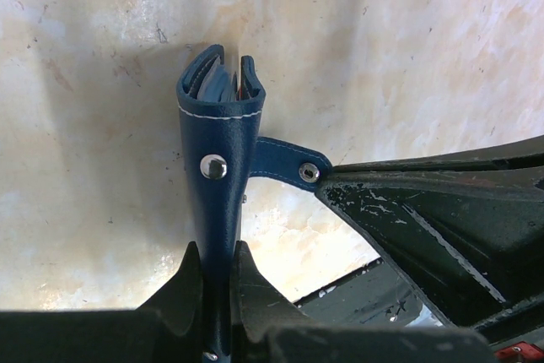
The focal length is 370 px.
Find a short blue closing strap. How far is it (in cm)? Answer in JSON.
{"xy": [281, 156], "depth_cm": 15.9}
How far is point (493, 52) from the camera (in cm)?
25.9
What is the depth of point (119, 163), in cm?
14.5
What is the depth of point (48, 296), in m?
0.153
